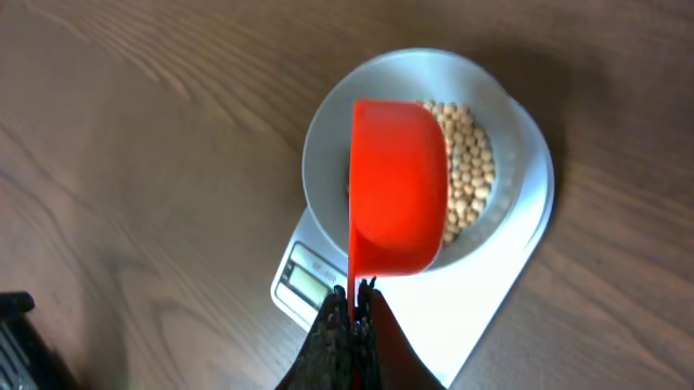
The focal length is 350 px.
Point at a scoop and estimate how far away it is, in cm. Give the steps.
Position in the image: (398, 166)
Edges: (350, 211), (445, 213)
Size in the image = sqrt((445 - 350)^2 + (213 - 211)^2) = 95 px
Actual size ≈ 2.5 cm
Distance = focal length * actual size / size in the image = 350 * 2.5 / 95 = 9.2 cm
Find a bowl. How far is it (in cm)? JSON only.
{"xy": [410, 75], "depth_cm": 19.9}
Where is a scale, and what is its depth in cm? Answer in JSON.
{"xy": [445, 301], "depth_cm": 22.9}
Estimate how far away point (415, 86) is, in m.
0.207
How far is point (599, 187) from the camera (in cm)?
21.6
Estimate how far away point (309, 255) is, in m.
0.276
